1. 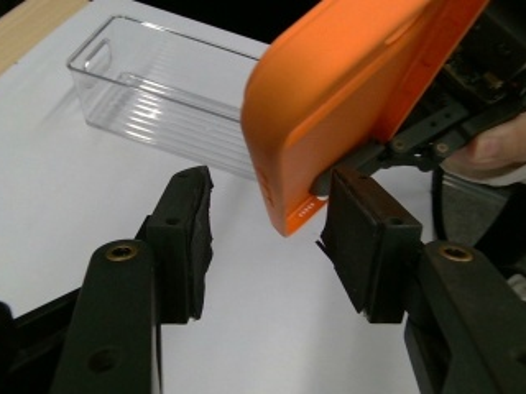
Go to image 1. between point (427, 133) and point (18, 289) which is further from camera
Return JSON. {"estimate": "point (18, 289)"}
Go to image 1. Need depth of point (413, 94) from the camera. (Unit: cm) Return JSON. {"estimate_cm": 14.7}
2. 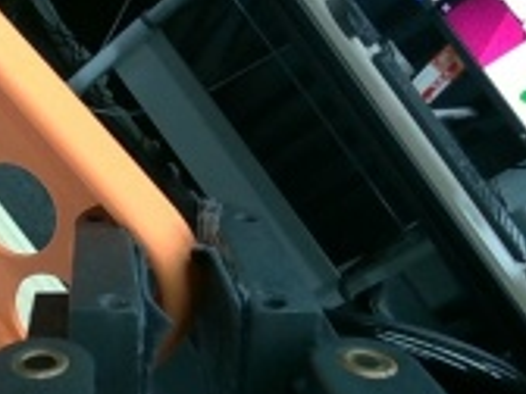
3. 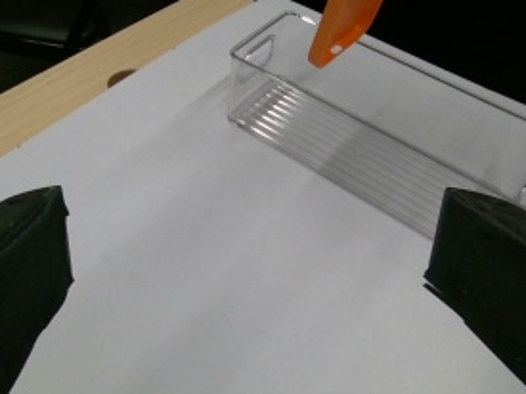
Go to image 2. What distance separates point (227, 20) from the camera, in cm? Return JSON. {"estimate_cm": 169.5}
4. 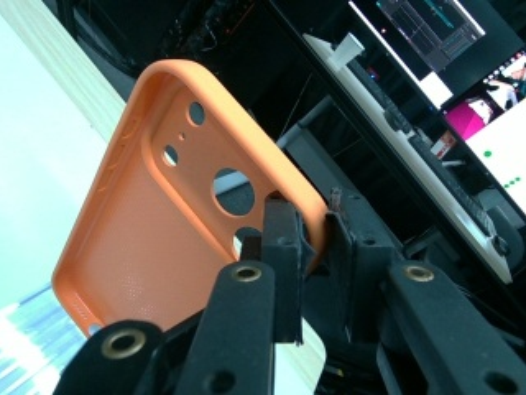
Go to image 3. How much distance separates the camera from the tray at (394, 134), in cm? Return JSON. {"estimate_cm": 42.3}
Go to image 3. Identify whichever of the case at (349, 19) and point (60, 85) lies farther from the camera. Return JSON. {"estimate": "point (60, 85)"}
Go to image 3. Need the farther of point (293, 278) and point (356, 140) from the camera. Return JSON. {"estimate": "point (356, 140)"}
